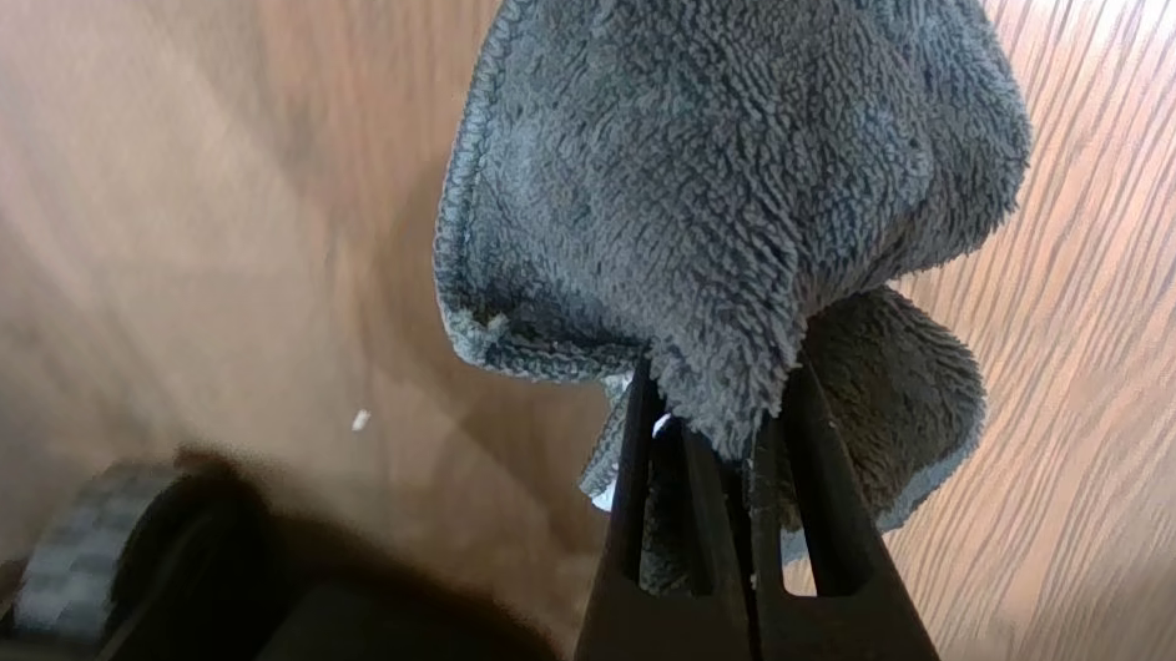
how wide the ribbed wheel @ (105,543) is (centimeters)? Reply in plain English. A gripper closing on the ribbed wheel @ (105,543) needs an opening of about 5.4cm.
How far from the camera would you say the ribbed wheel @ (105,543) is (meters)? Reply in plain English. From where the picture was taken, the ribbed wheel @ (105,543) is about 0.419m away.
